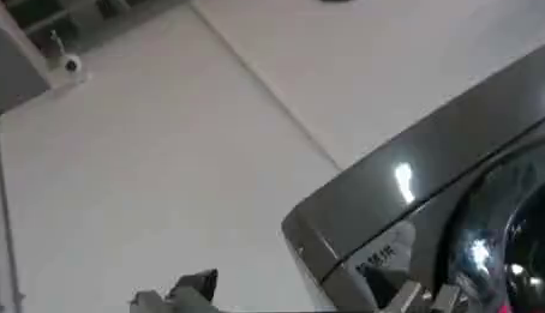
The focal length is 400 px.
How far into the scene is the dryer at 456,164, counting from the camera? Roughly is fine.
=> 65 centimetres.
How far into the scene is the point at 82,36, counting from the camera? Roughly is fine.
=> 279 centimetres.
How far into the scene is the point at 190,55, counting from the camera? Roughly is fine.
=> 237 centimetres.
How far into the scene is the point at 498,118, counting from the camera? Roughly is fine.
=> 69 centimetres.
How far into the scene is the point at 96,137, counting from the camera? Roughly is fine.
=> 209 centimetres.
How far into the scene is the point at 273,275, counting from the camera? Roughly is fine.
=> 139 centimetres.
